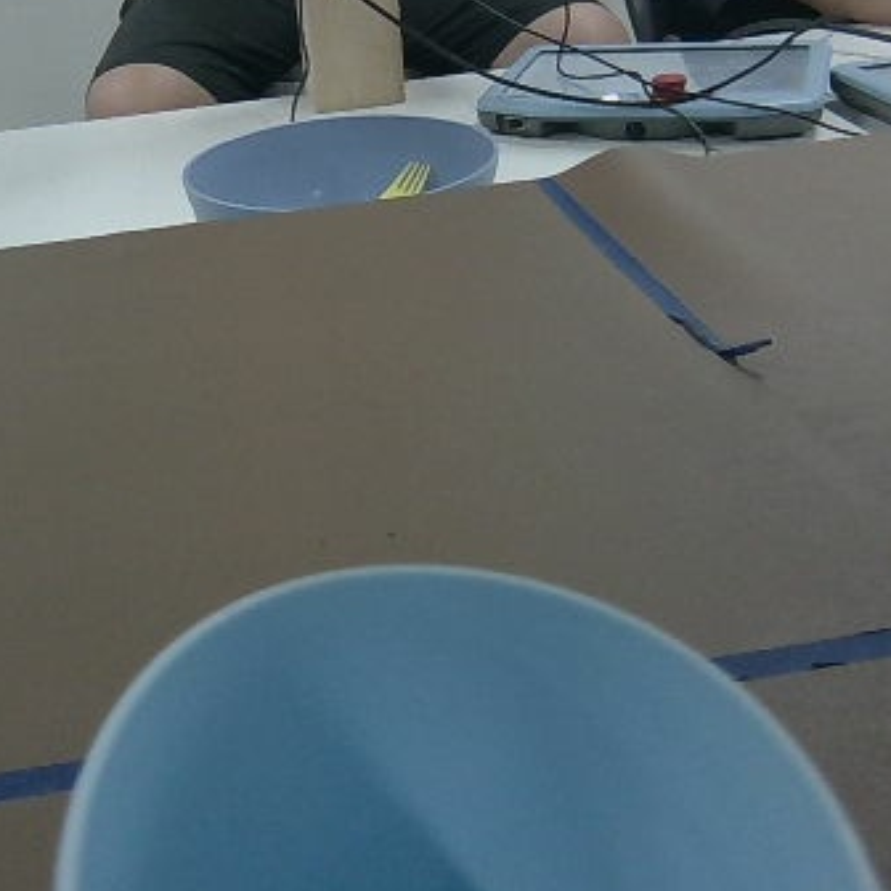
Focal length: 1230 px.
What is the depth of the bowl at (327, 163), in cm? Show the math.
Actual size: about 19.6 cm
Edges: (183, 180), (491, 140)
Size in pixels = sqrt((491 - 183)^2 + (180 - 140)^2) = 311 px
Depth = focal length * actual size / size in pixels = 1230 * 19.6 / 311 = 77.5 cm
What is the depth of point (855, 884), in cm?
16.0
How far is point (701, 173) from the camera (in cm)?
65.7
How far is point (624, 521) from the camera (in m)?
0.378
